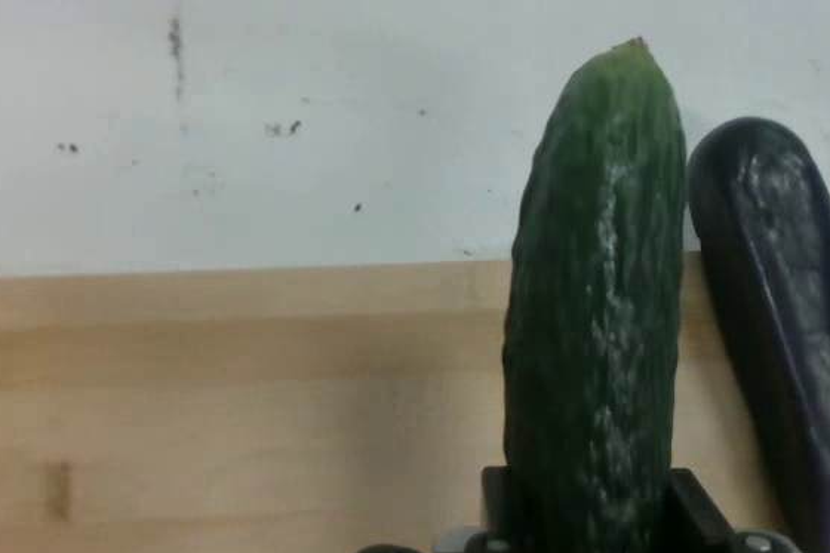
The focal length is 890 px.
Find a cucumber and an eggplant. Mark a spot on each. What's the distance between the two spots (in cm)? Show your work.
Cucumber: pixel (596, 298), depth ≈ 15.7 cm
Eggplant: pixel (796, 328), depth ≈ 31.0 cm
Difference across the image ≈ 9.5 cm
Depth difference = 31.0 - 15.7 = 15.3 cm
Total distance = sqrt(difference across the image^2 + depth difference^2) = sqrt(9.5^2 + 15.3^2) = 18.0 cm
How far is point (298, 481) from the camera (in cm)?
31.5
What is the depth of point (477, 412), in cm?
32.5
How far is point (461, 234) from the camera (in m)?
0.360
